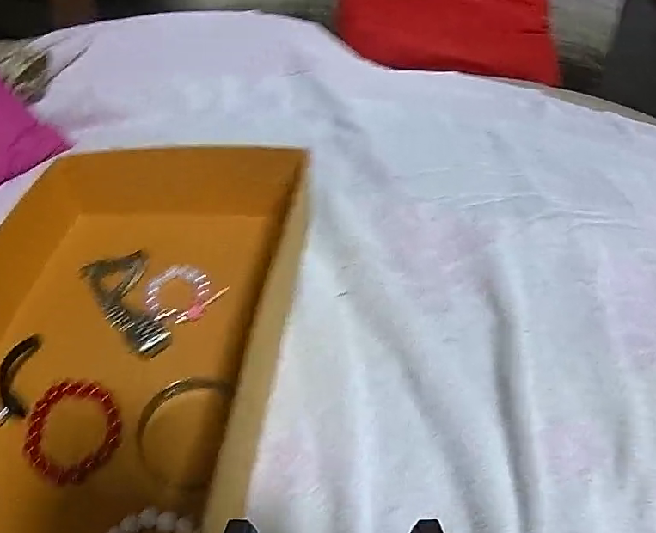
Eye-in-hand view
> Quick one: pixel [506, 315] nearer the lens than pixel [602, 528]? (Y/N)
N
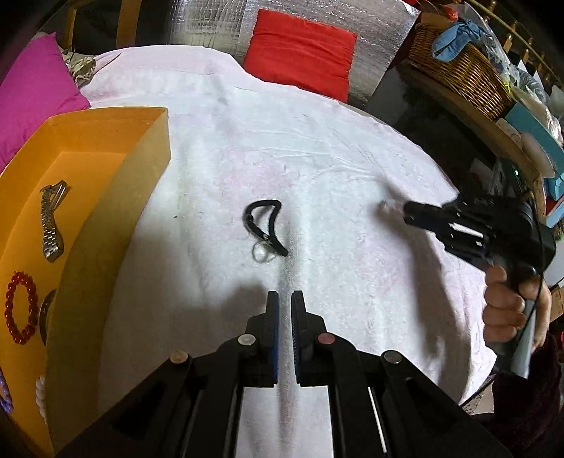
> Quick one: pixel [229, 356] nearer the lens than pixel [243, 267]? (Y/N)
Y
